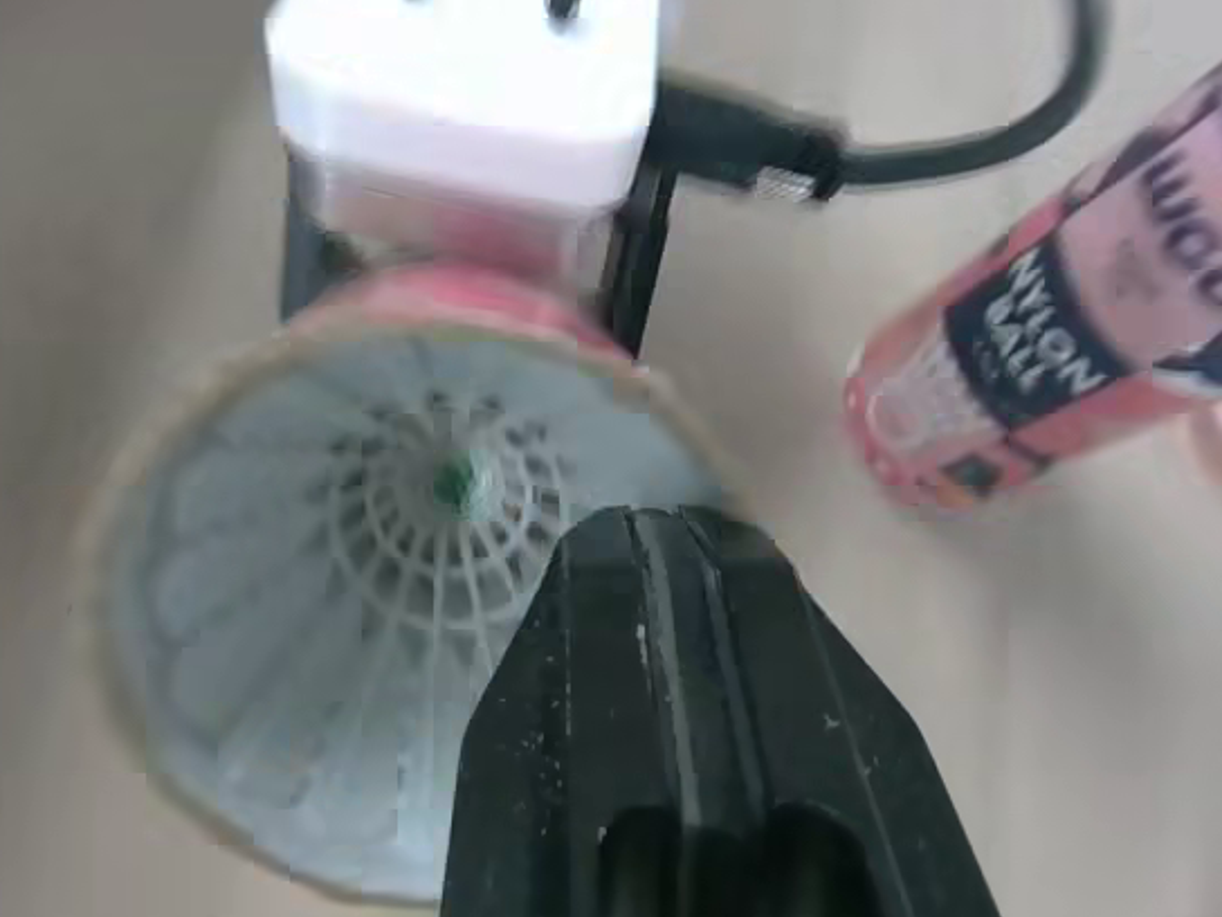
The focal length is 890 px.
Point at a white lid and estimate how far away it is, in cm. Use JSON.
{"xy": [450, 88], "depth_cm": 9.6}
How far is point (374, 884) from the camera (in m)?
0.099
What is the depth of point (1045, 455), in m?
0.239
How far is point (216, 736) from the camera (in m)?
0.097
